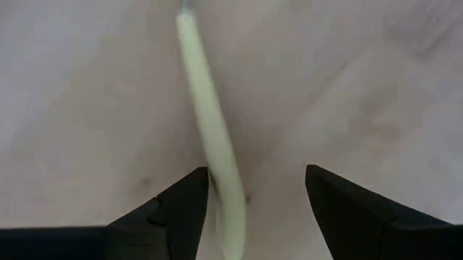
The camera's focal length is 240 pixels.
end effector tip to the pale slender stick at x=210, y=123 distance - 1.2 inches
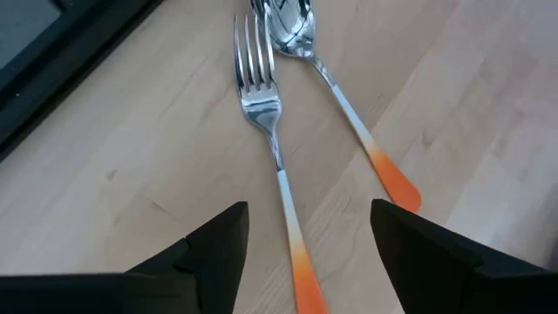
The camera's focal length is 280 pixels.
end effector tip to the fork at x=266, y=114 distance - 3.3 inches
